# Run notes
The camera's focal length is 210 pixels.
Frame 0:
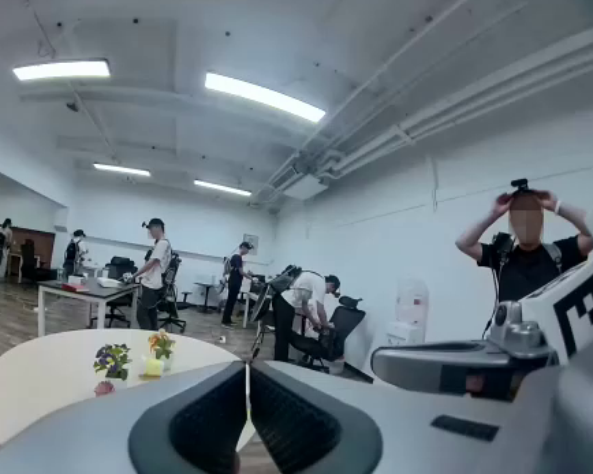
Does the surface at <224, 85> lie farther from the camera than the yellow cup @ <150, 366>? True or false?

true

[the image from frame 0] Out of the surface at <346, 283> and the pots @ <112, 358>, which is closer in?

the pots @ <112, 358>

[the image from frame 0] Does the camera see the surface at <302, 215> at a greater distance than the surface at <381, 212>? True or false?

true

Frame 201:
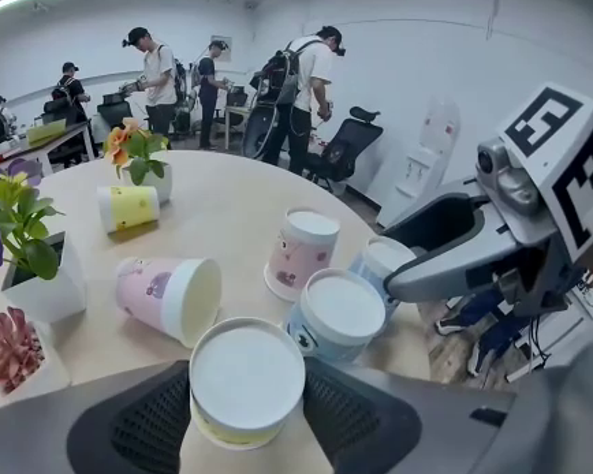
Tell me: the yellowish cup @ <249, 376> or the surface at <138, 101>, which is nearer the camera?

the yellowish cup @ <249, 376>

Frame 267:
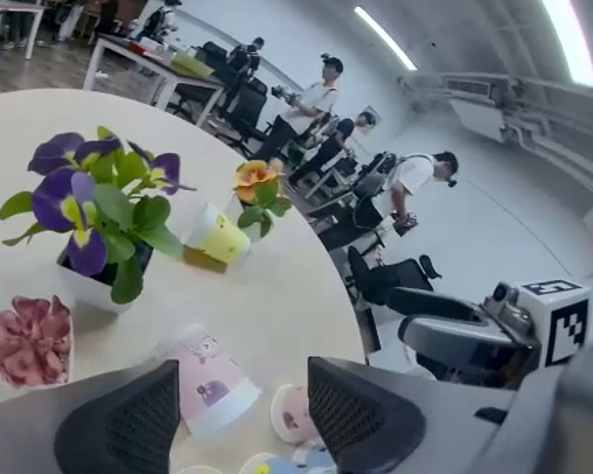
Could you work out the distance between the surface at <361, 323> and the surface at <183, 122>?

2.57 m

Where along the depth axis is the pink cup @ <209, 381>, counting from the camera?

0.12 m

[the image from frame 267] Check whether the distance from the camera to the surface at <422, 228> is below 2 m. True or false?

false

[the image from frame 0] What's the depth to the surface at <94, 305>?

2.38 m

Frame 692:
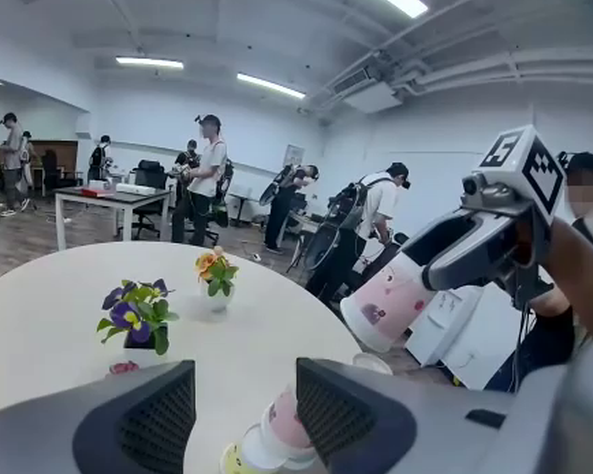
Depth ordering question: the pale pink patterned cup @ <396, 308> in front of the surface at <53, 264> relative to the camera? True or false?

true

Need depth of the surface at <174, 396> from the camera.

0.06 m

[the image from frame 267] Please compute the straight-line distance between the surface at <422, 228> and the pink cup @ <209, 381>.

3.27 m

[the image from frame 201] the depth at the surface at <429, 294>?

0.14 m

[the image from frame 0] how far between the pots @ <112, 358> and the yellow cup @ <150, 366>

0.19 m

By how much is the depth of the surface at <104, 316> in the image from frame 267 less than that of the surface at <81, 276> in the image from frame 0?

1.35 m

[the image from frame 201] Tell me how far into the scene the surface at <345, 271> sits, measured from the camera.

0.15 m

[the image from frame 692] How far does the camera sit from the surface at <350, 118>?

4.49 m

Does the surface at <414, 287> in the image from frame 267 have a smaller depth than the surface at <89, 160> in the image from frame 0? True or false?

true

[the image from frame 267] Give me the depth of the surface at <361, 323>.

2.39 m

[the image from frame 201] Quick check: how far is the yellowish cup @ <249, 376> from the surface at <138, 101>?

5.08 m

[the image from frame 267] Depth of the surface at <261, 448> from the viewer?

0.16 m

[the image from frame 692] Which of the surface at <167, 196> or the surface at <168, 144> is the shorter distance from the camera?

the surface at <167, 196>

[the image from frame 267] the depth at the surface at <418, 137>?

4.03 m

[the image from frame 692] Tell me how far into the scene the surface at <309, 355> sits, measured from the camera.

0.42 m

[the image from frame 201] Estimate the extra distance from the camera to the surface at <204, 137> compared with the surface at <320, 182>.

0.89 m

